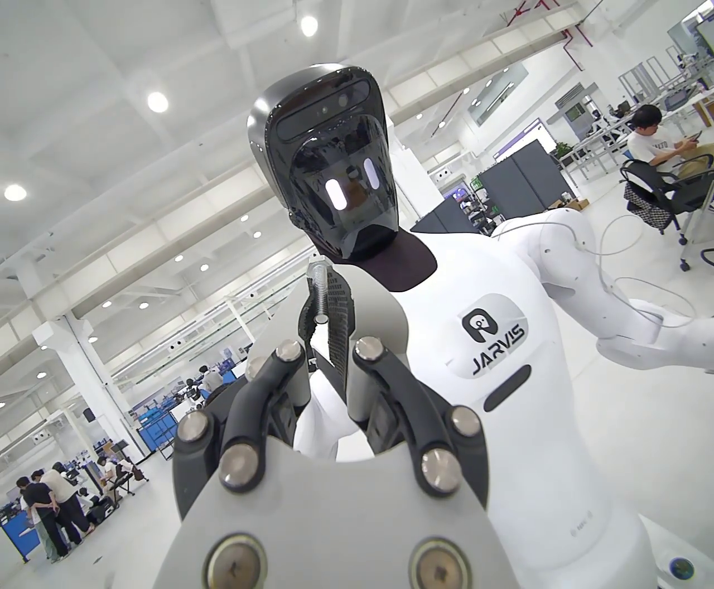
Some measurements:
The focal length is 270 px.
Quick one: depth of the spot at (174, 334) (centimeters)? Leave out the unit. 572
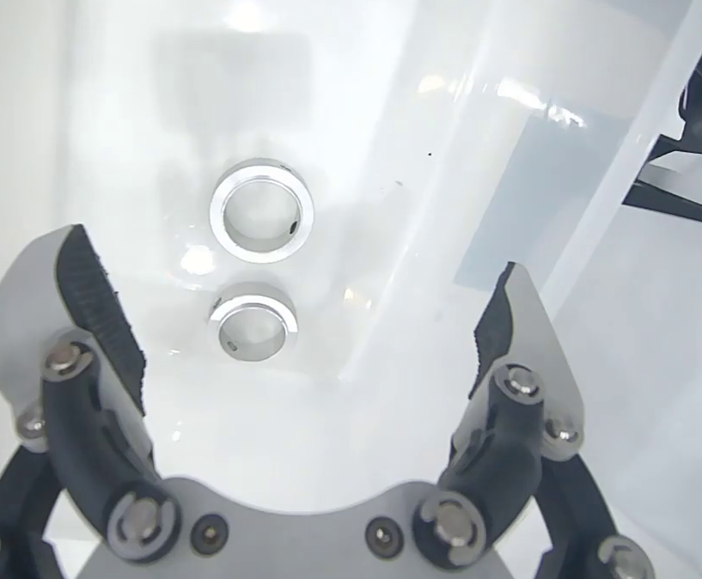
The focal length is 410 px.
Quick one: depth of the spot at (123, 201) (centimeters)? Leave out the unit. 18
